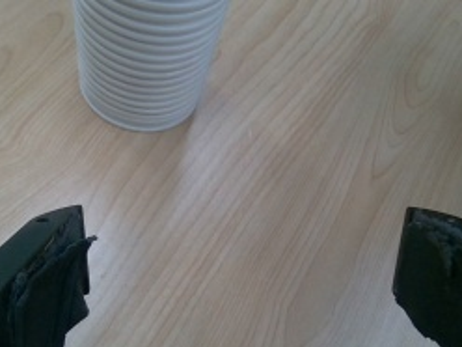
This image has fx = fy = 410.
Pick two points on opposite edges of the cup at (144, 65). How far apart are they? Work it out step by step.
Actual span ≈ 6.7 cm
Opposite edges: (79, 65), (209, 65)
Span in pixels = 209 - 79 = 130 px
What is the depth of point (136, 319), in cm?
18.8
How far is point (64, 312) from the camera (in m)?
0.086
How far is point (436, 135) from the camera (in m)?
0.282
